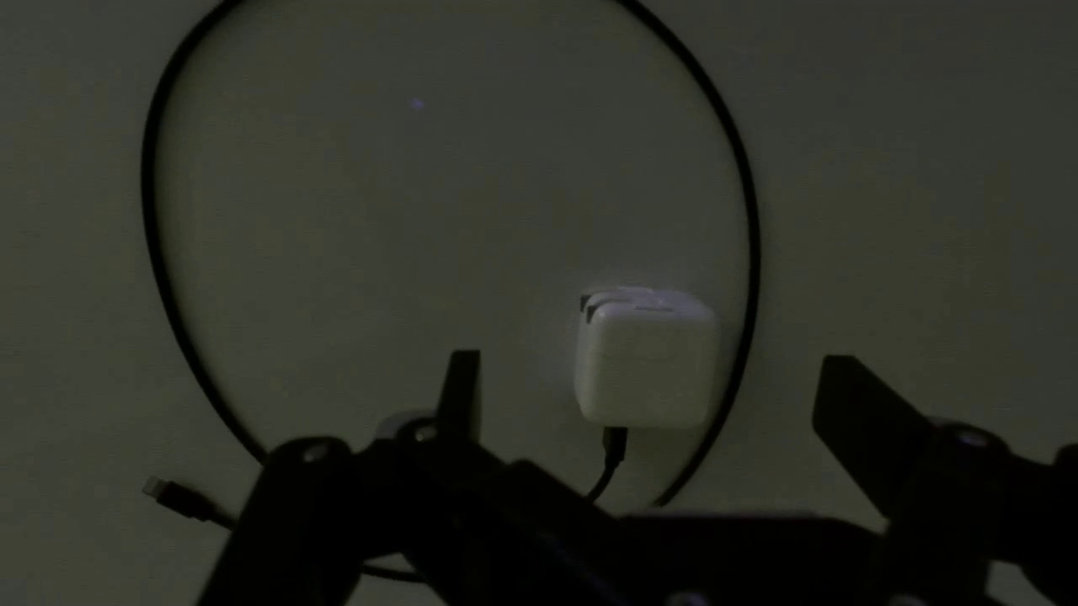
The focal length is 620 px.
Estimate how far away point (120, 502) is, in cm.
24.6
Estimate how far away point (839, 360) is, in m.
0.151
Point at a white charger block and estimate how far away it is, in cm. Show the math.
Position in the image: (649, 329)
Edges: (577, 353), (715, 364)
Size in pixels = √((715 - 577)² + (364 - 353)²) = 138 px
Physical size ≈ 5.2 cm
Depth = focal length × physical size / size in pixels = 620 × 5.2 / 138 = 23.4 cm
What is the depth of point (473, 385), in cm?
13.6
